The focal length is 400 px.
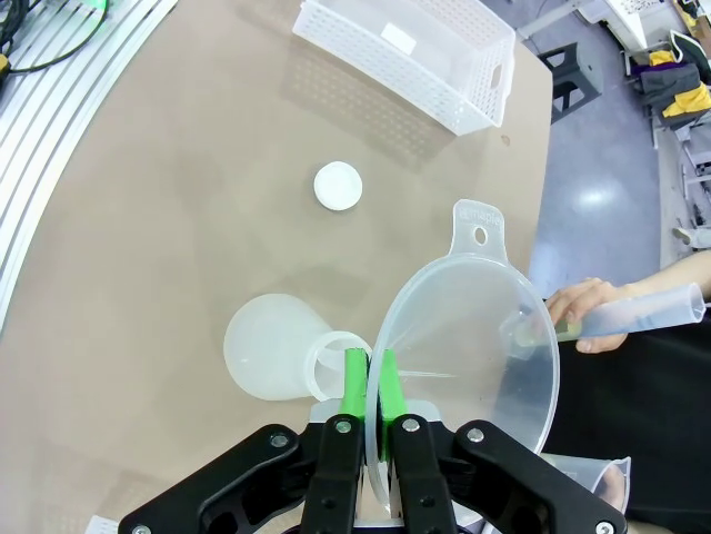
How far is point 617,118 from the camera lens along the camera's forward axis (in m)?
2.575

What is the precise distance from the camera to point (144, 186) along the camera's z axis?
344mm

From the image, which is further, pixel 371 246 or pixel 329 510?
pixel 371 246

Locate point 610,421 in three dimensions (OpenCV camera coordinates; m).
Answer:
(0.334, 0.196, 0.432)

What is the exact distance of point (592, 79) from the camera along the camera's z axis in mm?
1731

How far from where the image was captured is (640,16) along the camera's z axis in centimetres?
216.2

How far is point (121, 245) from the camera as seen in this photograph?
33.0 cm

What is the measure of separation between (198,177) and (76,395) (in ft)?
0.802

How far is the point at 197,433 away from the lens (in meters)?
0.347

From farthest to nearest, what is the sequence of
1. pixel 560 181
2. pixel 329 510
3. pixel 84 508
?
1. pixel 560 181
2. pixel 84 508
3. pixel 329 510

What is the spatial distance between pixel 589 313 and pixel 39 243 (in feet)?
1.811

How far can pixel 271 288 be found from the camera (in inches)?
15.54

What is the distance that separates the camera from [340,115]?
0.448 metres

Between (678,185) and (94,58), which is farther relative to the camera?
(678,185)

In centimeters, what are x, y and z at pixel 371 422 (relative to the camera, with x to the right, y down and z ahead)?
(0.4, 4.5, 11.6)

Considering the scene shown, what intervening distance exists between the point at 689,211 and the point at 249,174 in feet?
15.210

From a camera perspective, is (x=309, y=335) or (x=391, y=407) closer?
(x=391, y=407)

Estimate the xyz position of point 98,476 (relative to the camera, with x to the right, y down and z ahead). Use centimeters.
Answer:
(-25.1, 19.7, 29.4)

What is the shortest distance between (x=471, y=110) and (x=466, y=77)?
0.139 metres

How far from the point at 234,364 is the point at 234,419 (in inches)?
2.23

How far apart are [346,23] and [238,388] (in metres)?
0.403

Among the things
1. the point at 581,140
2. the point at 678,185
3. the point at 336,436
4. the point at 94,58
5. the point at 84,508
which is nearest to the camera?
the point at 336,436

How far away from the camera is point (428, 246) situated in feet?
1.598
